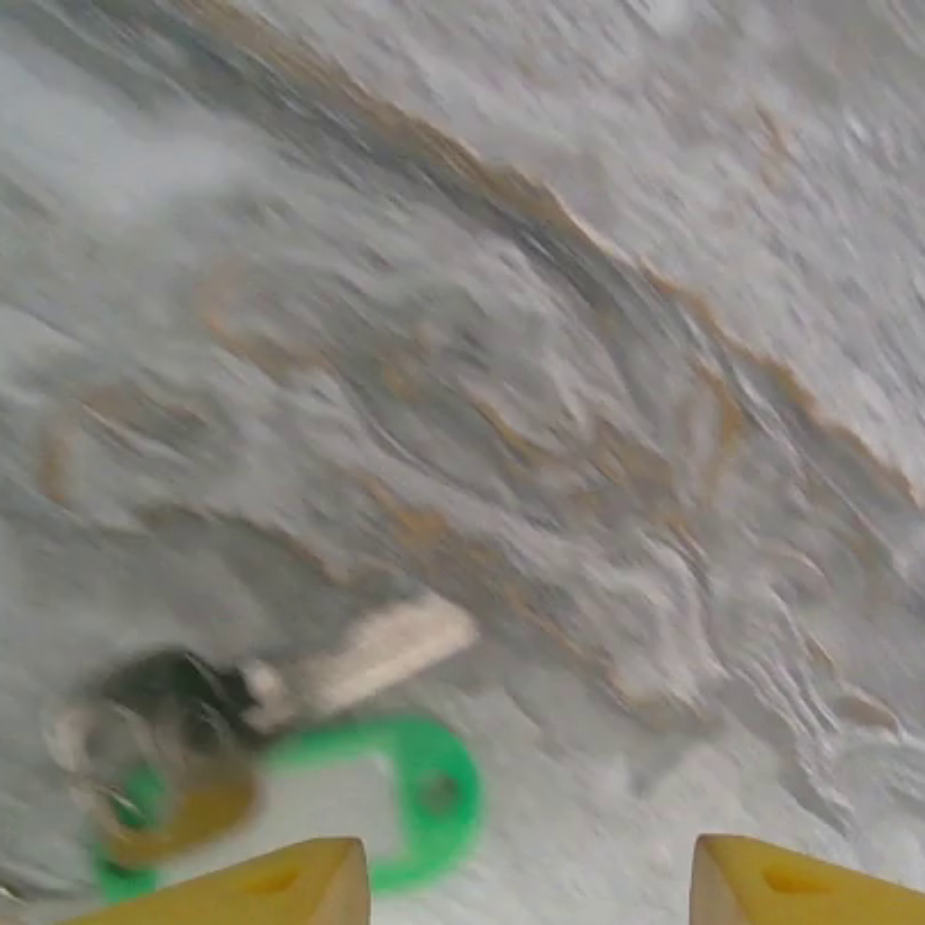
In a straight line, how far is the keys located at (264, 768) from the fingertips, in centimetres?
The keys located at (264, 768) is located 4.0 centimetres from the end effector's fingertips.

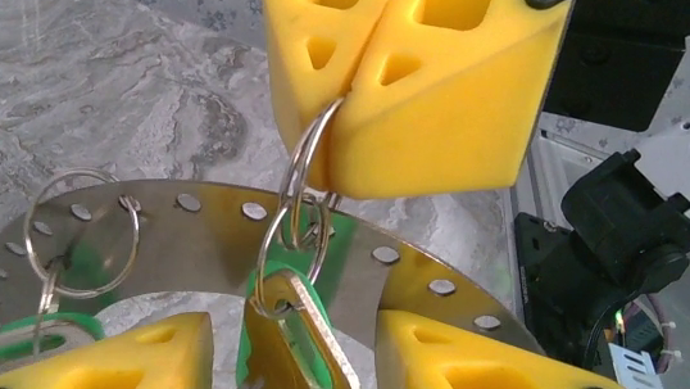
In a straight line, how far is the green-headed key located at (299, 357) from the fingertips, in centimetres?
The green-headed key located at (299, 357) is located 0.9 centimetres from the end effector's fingertips.

